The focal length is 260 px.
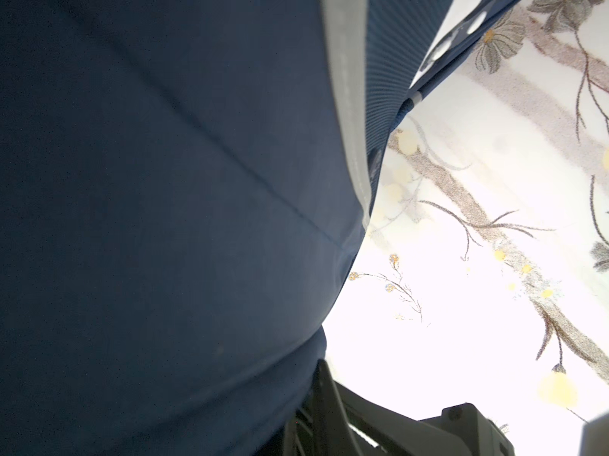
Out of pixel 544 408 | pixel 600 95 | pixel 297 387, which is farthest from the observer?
pixel 544 408

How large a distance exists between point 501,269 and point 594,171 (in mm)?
204

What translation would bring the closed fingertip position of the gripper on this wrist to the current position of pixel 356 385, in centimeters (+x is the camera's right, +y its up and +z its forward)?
(13.1, -31.9, 54.5)

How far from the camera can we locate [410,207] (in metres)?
0.536

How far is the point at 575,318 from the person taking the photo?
455mm

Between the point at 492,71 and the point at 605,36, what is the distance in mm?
147

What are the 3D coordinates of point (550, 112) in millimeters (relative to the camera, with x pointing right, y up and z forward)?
(417, 184, 433)

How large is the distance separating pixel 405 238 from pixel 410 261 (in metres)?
0.048

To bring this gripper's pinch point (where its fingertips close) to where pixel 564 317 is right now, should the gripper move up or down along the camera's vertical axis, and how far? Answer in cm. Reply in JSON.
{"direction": "down", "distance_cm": 10.0}

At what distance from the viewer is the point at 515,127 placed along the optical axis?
1.487 feet

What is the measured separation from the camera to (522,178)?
45.9 cm

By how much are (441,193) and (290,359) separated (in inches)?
20.36

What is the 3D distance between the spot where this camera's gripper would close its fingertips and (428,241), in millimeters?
509

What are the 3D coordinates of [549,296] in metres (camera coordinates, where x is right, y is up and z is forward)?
(0.445, -0.117, 0.466)

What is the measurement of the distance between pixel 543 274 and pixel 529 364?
16.8cm

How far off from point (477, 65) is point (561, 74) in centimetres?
12.5

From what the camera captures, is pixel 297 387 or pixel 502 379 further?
pixel 502 379

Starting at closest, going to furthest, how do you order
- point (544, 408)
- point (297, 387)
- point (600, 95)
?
point (297, 387) → point (600, 95) → point (544, 408)

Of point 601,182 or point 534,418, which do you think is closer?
point 601,182

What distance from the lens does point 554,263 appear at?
0.457m

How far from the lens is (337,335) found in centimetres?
63.9

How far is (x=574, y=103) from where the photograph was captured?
16.54 inches

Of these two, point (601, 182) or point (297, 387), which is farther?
point (601, 182)

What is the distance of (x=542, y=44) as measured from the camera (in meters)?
0.423

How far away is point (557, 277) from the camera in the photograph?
0.458m

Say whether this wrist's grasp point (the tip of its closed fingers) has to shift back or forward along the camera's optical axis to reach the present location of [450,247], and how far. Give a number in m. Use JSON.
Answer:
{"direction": "forward", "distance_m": 0.423}

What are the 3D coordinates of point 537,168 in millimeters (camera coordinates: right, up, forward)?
(409, 99, 450)
